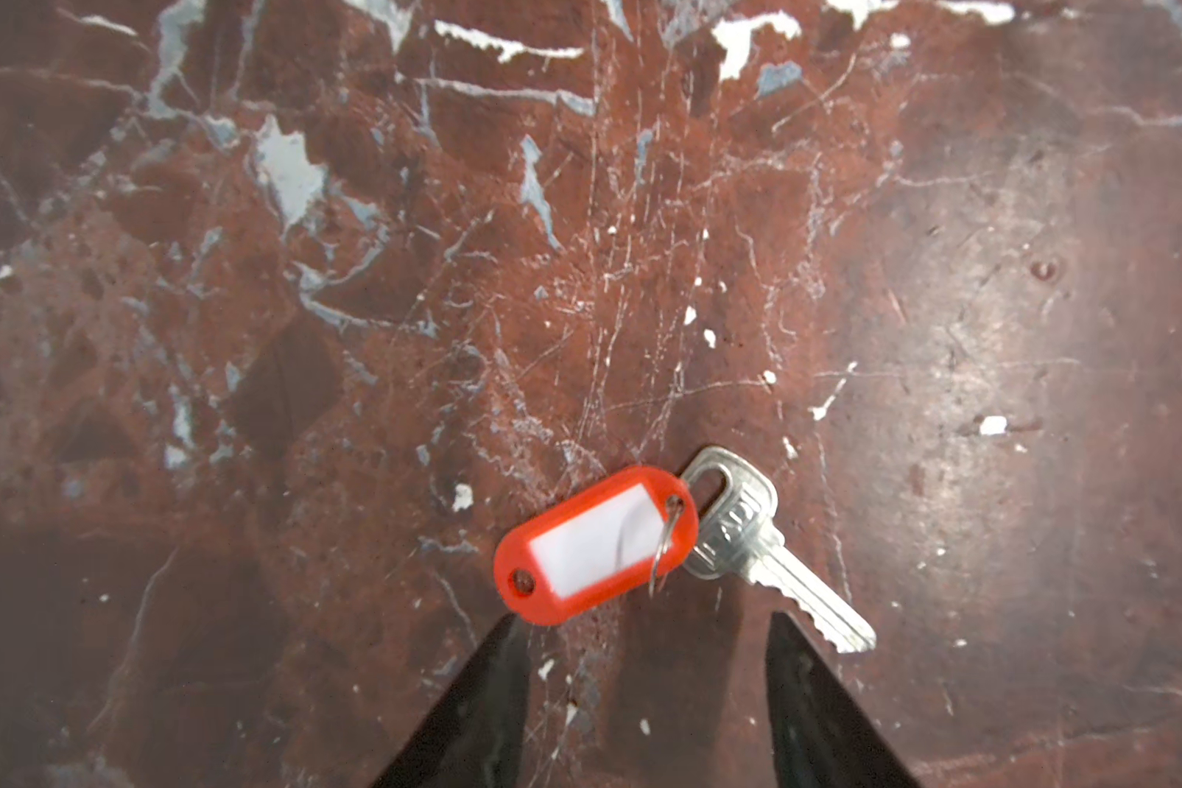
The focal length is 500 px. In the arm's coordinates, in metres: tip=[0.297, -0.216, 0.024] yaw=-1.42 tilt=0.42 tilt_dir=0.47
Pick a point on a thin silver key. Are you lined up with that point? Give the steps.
Thin silver key: at (740, 545)
Where the gripper would land: (653, 596)
Gap right in the picture: about 0.019 m
Gap up in the picture: about 0.012 m
Picture right, in the arm's axes = (cos(yaw), sin(yaw)) = (cos(-1.42), sin(-1.42)) = (0.150, -0.989)
Picture up, in the arm's axes = (-sin(yaw), cos(yaw)) = (0.989, 0.150)
Move = gap right * picture right + gap up * picture up = 0.019 * (0.150, -0.989) + 0.012 * (0.989, 0.150) = (0.015, -0.017) m
New position = tip + move = (0.297, -0.216) + (0.015, -0.017) = (0.312, -0.233) m
Length of the move = sqrt(0.015^2 + (-0.017)^2) = 0.023 m
Lined up (within 0.02 m)? 0.023 >= 0.02, so no
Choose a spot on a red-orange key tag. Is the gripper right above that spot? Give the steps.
Red-orange key tag: at (578, 554)
Where the gripper would land: (653, 596)
Gap right in the picture: about -0.015 m
Gap up in the picture: about 0.011 m
Picture right, in the arm's axes = (cos(yaw), sin(yaw)) = (cos(-1.42), sin(-1.42)) = (0.150, -0.989)
Picture up, in the arm's axes = (-sin(yaw), cos(yaw)) = (0.989, 0.150)
Move = gap right * picture right + gap up * picture up = -0.015 * (0.150, -0.989) + 0.011 * (0.989, 0.150) = (0.009, 0.016) m
New position = tip + move = (0.297, -0.216) + (0.009, 0.016) = (0.306, -0.200) m
Length of the move = sqrt(0.009^2 + 0.016^2) = 0.018 m
Lined up (within 0.02 m)? 0.018 < 0.02, so yes
